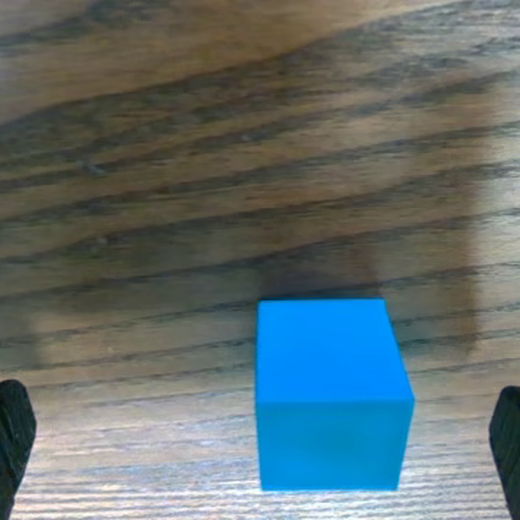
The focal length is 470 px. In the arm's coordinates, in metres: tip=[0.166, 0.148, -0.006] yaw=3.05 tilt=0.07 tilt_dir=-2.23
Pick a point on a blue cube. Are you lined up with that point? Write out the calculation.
Blue cube: pixel (332, 390)
Spot straight below the gripper: (263, 404)
Error right in the image ≈ 0.012 m
Error up in the image ≈ 0.018 m
Image right, in the arm's axes = (cos(yaw), sin(yaw)) = (cos(3.05), sin(3.05)) = (-0.996, 0.091)
Image up, in the arm's axes = (-sin(yaw), cos(yaw)) = (-0.091, -0.996)
Move = error right × image right + error up × image up = 0.012 × (-0.996, 0.091) + 0.018 × (-0.091, -0.996) = (-0.014, -0.017) m
New position = tip + move = (0.166, 0.148) + (-0.014, -0.017) = (0.152, 0.131) m
Distance to move = √((-0.014)² + (-0.017)²) = 0.022 m
Lined up (within 0.02 m)? 0.022 ≥ 0.02, so no
